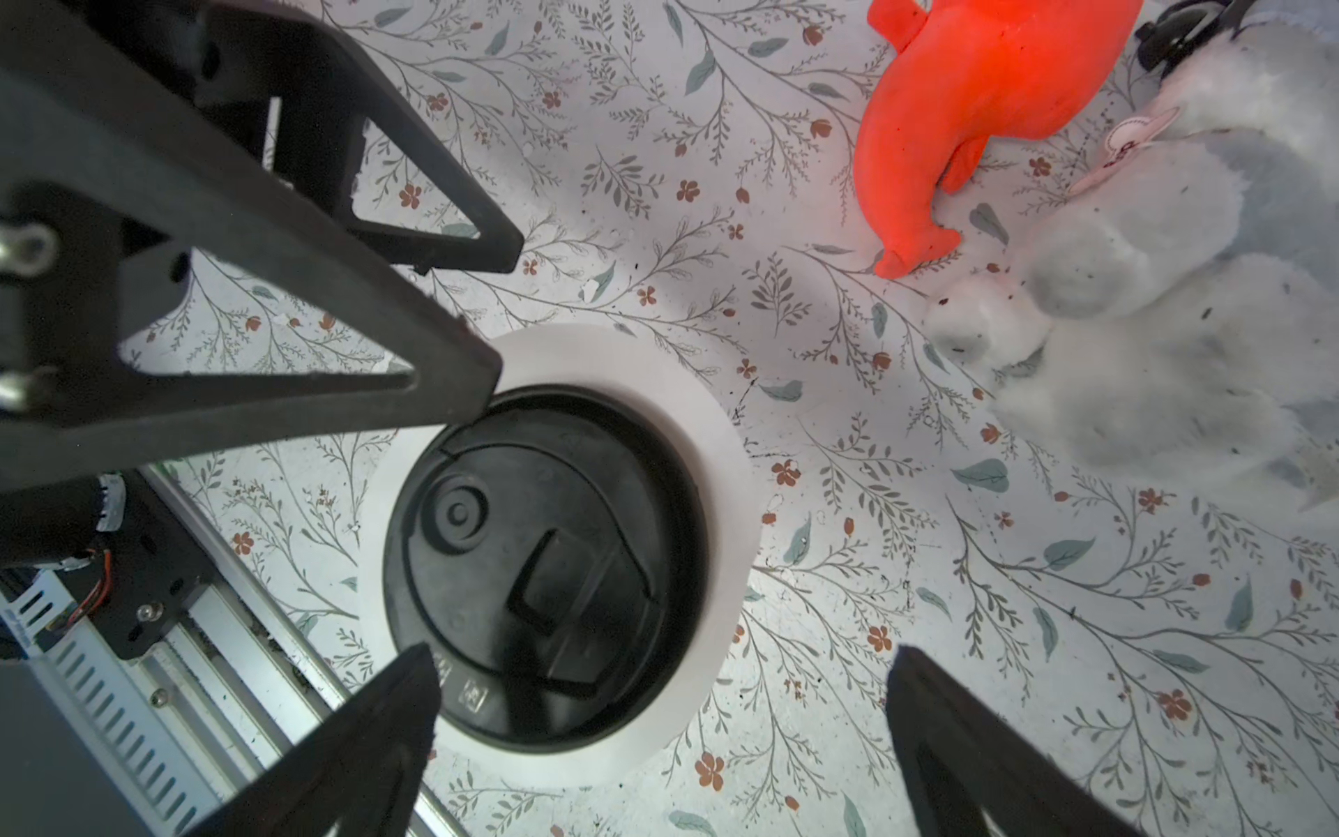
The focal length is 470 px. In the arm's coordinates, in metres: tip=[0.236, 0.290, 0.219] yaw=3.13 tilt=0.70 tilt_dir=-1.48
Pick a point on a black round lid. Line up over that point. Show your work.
Black round lid: at (544, 564)
Where the gripper would land: (674, 648)
Error right in the picture: about -0.032 m
Error up in the picture: about 0.019 m
Picture right, in the arm's axes = (cos(yaw), sin(yaw)) = (cos(3.13), sin(3.13)) = (-1.000, 0.012)
Picture up, in the arm's axes = (-sin(yaw), cos(yaw)) = (-0.012, -1.000)
Move = error right * picture right + error up * picture up = -0.032 * (-1.000, 0.012) + 0.019 * (-0.012, -1.000) = (0.032, -0.019) m
Goal = tip + move = (0.236, 0.290) + (0.032, -0.019) = (0.268, 0.271) m
Distance to move = sqrt(0.032^2 + (-0.019)^2) = 0.037 m
Lined up already (within 0.02 m)? 0.037 >= 0.02, so no
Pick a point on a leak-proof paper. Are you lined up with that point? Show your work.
Leak-proof paper: at (717, 464)
Where the gripper would land: (674, 648)
Error right in the picture: about 0.011 m
Error up in the picture: about 0.044 m
Picture right, in the arm's axes = (cos(yaw), sin(yaw)) = (cos(3.13), sin(3.13)) = (-1.000, 0.012)
Picture up, in the arm's axes = (-sin(yaw), cos(yaw)) = (-0.012, -1.000)
Move = error right * picture right + error up * picture up = 0.011 * (-1.000, 0.012) + 0.044 * (-0.012, -1.000) = (-0.012, -0.044) m
Goal = tip + move = (0.236, 0.290) + (-0.012, -0.044) = (0.224, 0.246) m
Distance to move = sqrt((-0.012)^2 + (-0.044)^2) = 0.046 m
Lined up (within 0.02 m)? 0.046 >= 0.02, so no
